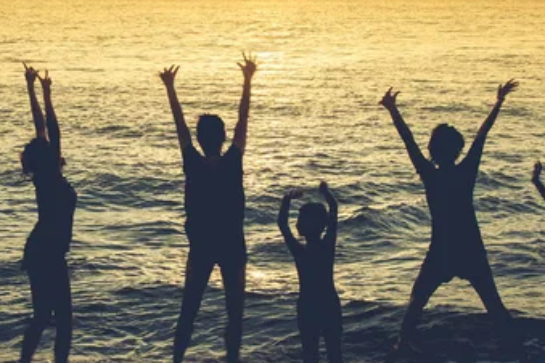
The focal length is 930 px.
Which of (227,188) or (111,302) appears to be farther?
(111,302)

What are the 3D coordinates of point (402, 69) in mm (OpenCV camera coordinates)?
(7135, -6134, 51328)

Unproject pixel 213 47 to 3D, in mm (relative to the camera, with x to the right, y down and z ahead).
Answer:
(-4723, -10649, 73595)

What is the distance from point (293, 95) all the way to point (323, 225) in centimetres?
3259

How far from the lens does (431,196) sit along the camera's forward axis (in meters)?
7.31

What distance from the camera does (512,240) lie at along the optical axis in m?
15.8

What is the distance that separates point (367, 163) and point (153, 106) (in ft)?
41.9

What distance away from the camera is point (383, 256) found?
594 inches

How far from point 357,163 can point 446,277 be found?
1621cm

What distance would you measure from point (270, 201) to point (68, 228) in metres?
11.8

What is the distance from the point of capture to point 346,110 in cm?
3414

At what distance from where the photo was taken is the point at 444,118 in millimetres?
32394

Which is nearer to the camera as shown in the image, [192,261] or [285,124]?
[192,261]

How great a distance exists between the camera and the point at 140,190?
65.9 feet

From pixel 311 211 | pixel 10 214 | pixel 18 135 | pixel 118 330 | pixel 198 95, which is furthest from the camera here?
pixel 198 95

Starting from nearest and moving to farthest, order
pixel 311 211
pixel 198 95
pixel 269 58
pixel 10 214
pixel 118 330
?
pixel 311 211, pixel 118 330, pixel 10 214, pixel 198 95, pixel 269 58

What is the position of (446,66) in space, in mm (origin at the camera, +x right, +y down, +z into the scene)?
(9725, -6450, 52553)

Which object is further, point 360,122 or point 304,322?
point 360,122

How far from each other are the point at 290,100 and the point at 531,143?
13.4 m

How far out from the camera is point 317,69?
52836 millimetres

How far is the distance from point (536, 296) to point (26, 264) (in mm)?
7753

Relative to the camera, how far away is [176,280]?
13.3 m

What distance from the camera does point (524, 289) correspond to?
13.0 metres
